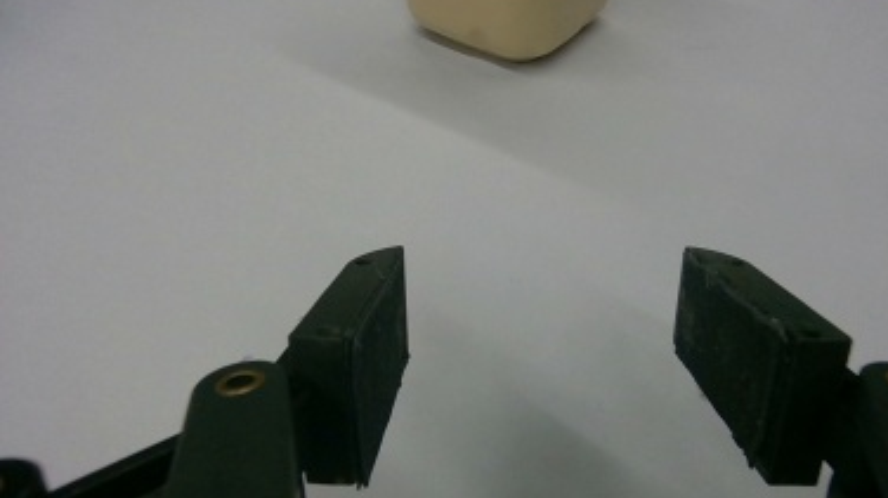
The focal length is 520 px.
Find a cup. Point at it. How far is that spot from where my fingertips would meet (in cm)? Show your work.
Where the fingertips would meet: pixel (540, 281), depth ≈ 11.2 cm
Cup: pixel (508, 8), depth ≈ 21.3 cm
Ahead = object depth − fingertip depth = 21.3 − 11.2 = 10.1 cm
Right of the fingertips ≈ -0.5 cm
Down from the fingertips ≈ -10.8 cm
Straight-line distance = √(ahead² + right² + down²) = √(10.1² + (-0.5)² + (-10.8)²) = 14.8 cm
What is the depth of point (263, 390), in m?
0.064
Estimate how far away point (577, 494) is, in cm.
11.9
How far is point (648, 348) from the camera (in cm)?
14.4
